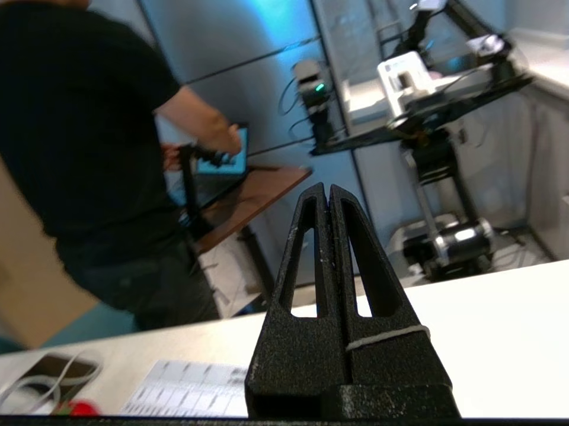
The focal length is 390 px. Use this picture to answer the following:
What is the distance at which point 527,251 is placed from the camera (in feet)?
4.668

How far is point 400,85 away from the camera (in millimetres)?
1372

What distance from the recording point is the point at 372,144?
4.620 feet

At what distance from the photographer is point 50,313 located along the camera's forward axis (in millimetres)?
2115

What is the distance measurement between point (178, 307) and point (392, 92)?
100.2 cm

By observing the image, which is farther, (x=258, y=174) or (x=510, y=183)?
(x=510, y=183)

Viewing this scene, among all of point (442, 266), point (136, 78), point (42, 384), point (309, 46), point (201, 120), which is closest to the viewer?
point (42, 384)

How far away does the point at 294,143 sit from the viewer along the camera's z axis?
5.448 ft

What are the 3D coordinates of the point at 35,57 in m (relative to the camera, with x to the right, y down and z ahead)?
(-0.445, -0.279, 0.697)

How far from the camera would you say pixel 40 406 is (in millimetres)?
625

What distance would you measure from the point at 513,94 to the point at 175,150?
129.5cm

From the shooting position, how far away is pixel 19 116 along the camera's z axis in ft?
2.400

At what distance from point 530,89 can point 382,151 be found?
600 millimetres

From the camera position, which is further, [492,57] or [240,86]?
[240,86]

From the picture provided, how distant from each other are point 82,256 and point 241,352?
1.573ft

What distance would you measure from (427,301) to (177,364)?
0.410 meters

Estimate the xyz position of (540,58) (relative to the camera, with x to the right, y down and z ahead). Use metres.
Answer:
(0.937, -0.568, 1.381)

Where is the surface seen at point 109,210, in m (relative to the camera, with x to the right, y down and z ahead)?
(-0.374, -0.006, 0.831)

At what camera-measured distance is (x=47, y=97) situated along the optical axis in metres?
0.722

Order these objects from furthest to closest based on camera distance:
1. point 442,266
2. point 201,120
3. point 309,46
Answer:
1. point 309,46
2. point 442,266
3. point 201,120

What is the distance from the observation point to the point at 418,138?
1.305 meters

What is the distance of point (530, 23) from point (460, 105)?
70.2cm

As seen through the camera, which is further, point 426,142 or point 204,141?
point 426,142
